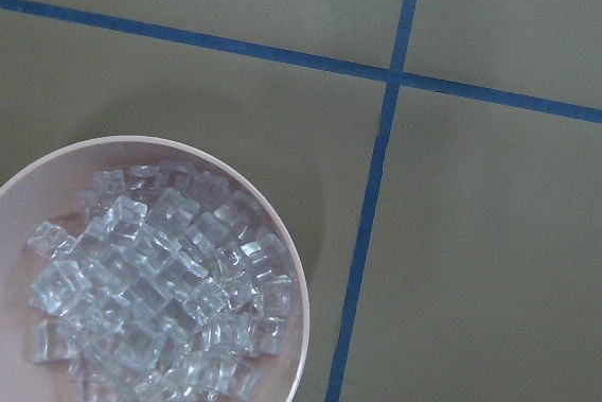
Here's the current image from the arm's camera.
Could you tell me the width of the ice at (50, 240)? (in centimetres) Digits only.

2.4

